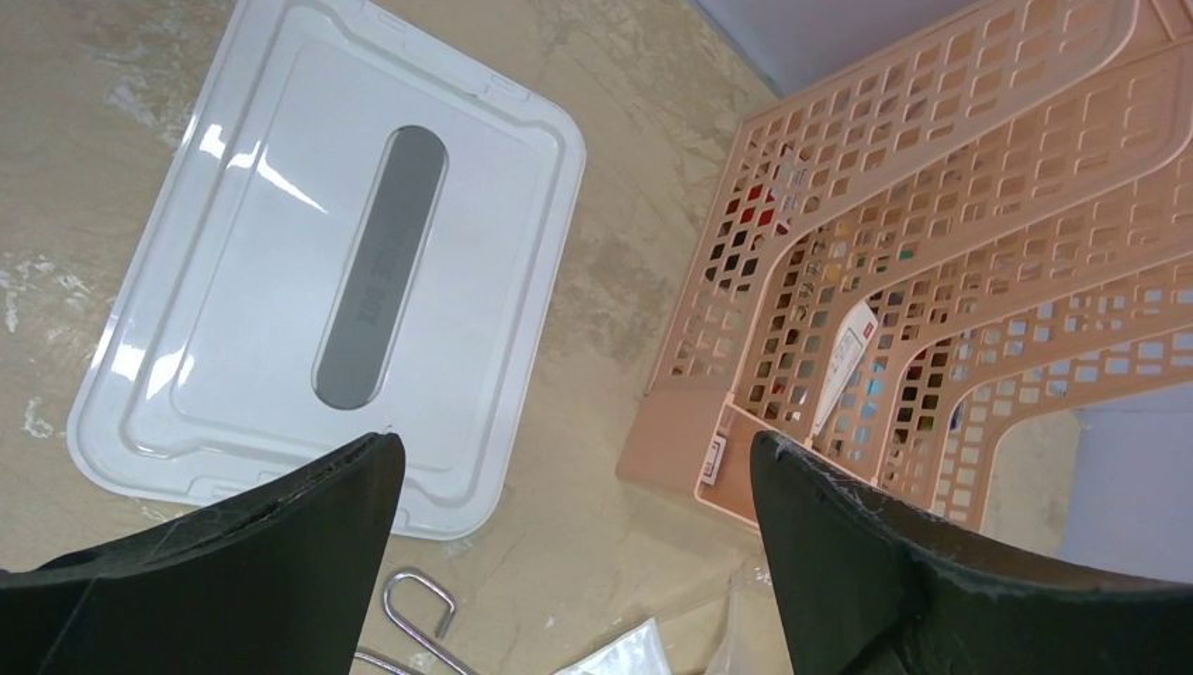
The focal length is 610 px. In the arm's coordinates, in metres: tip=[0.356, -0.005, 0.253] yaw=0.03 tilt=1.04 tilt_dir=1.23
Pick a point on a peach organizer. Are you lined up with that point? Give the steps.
Peach organizer: at (954, 189)
Spot straight below the gripper: (372, 423)
Offset right in the image ≈ 0.333 m
Offset up in the image ≈ 0.157 m
Image right, in the arm's axes = (cos(yaw), sin(yaw)) = (cos(0.03), sin(0.03)) = (1.000, 0.030)
Image up, in the arm's axes = (-sin(yaw), cos(yaw)) = (-0.030, 1.000)
Move = offset right · image right + offset up · image up = 0.333 · (1.000, 0.030) + 0.157 · (-0.030, 1.000) = (0.328, 0.167) m
New position = tip + move = (0.356, -0.005) + (0.328, 0.167) = (0.684, 0.162) m
Distance to move = √(0.328² + 0.167²) = 0.368 m
Lined up (within 0.02 m)? 0.368 ≥ 0.02, so no
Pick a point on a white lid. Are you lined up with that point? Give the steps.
White lid: at (329, 310)
Spot straight below the gripper: (372, 423)
Offset right in the image ≈ -0.028 m
Offset up in the image ≈ 0.062 m
Image right, in the arm's axes = (cos(yaw), sin(yaw)) = (cos(0.03), sin(0.03)) = (1.000, 0.030)
Image up, in the arm's axes = (-sin(yaw), cos(yaw)) = (-0.030, 1.000)
Move = offset right · image right + offset up · image up = -0.028 · (1.000, 0.030) + 0.062 · (-0.030, 1.000) = (-0.030, 0.061) m
New position = tip + move = (0.356, -0.005) + (-0.030, 0.061) = (0.326, 0.056) m
Distance to move = √((-0.030)² + 0.061²) = 0.068 m
Lined up (within 0.02 m)? 0.068 ≥ 0.02, so no
